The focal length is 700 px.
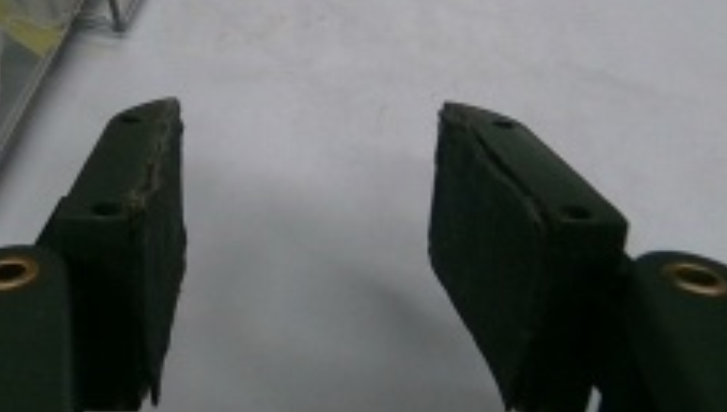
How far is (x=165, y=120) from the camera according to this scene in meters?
0.091

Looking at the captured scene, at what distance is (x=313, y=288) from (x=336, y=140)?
0.103 feet

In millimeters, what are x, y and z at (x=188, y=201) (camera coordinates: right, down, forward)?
(-33, -1, 129)

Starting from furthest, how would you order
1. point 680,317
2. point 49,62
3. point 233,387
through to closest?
1. point 49,62
2. point 233,387
3. point 680,317

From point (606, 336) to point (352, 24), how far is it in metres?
0.099

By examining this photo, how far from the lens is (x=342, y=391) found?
116mm

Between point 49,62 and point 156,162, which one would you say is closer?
point 156,162

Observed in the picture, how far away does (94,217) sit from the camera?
69mm

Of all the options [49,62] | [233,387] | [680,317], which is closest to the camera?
[680,317]

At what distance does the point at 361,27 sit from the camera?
15.4cm

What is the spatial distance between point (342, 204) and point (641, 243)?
54 mm

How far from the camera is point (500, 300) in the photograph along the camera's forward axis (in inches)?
3.27

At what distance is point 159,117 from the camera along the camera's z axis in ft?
0.298

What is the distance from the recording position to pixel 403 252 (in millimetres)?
129

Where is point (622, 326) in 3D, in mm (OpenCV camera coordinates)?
(24, 11, 72)

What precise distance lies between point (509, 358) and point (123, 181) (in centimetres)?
4.6

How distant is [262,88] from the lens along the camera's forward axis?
0.471ft

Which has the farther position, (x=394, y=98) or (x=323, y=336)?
(x=394, y=98)

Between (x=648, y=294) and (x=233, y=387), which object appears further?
(x=233, y=387)

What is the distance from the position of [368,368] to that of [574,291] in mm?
51

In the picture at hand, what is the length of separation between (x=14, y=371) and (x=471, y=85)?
0.375ft

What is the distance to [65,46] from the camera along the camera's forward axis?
144mm

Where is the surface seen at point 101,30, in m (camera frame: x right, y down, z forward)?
(-0.059, -0.039, 0.147)
